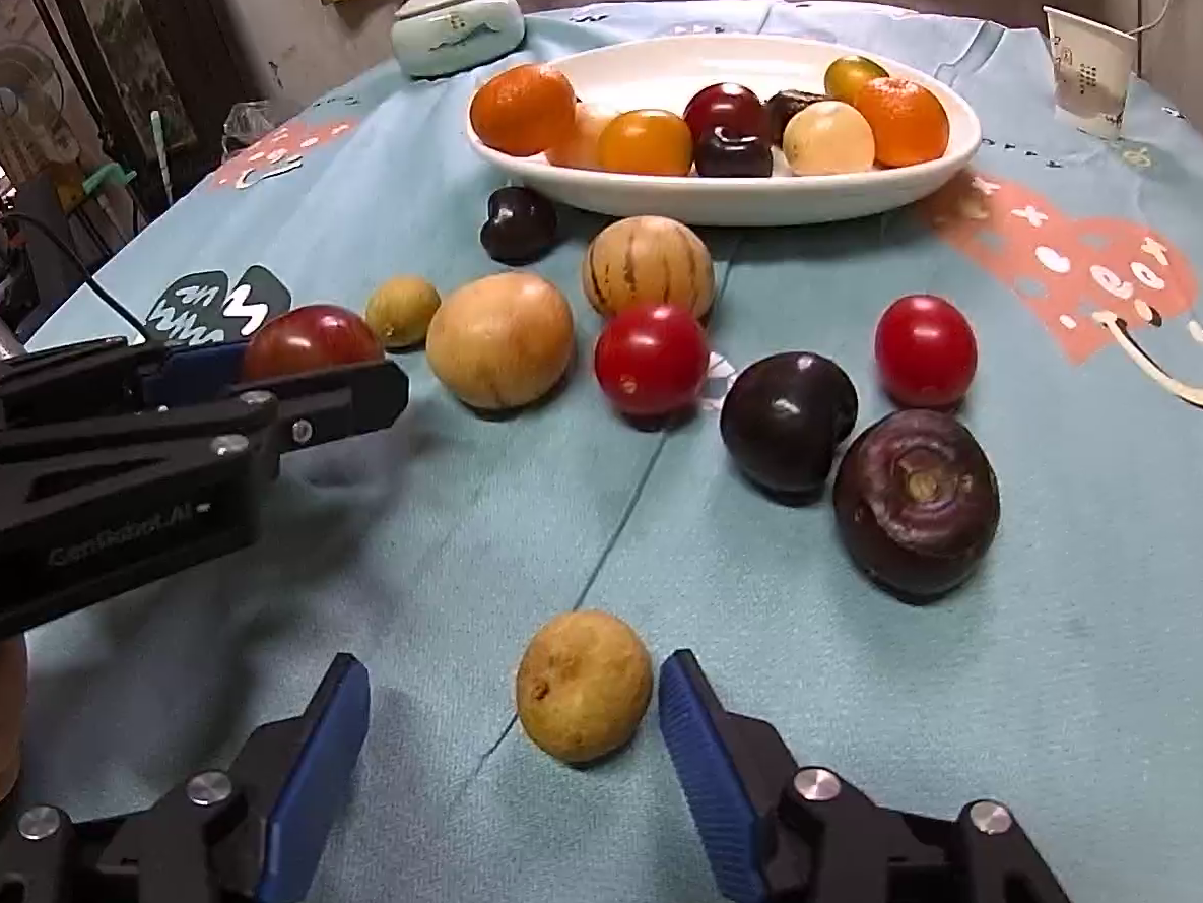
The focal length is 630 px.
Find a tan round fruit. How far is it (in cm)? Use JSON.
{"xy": [583, 688], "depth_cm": 10.6}
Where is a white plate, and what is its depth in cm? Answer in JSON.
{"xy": [645, 73], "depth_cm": 32.3}
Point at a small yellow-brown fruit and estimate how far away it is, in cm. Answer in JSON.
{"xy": [639, 262], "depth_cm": 16.6}
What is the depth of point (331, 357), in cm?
15.4
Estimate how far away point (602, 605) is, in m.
0.141
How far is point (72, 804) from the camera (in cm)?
13.6
